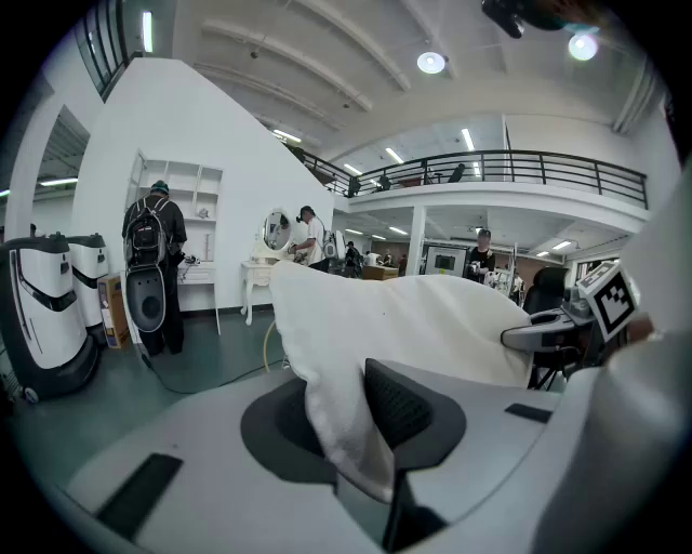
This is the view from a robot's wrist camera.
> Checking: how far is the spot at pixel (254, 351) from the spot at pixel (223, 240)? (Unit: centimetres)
145.4 cm
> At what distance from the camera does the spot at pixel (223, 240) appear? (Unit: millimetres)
1790 mm
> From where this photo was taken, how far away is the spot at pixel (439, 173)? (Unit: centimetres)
329.6 cm
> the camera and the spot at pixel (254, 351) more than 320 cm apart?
no
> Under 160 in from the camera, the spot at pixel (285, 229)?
yes
